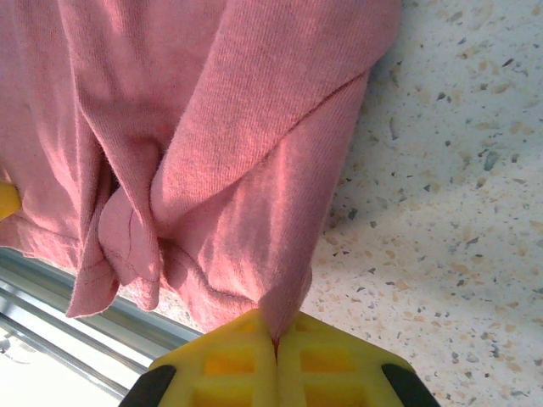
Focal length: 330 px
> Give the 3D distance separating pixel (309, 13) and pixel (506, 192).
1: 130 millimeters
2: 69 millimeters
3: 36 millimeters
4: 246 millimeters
2
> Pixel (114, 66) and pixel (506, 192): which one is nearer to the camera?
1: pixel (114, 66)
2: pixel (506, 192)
2
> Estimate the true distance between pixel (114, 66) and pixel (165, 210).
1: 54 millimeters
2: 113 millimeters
1
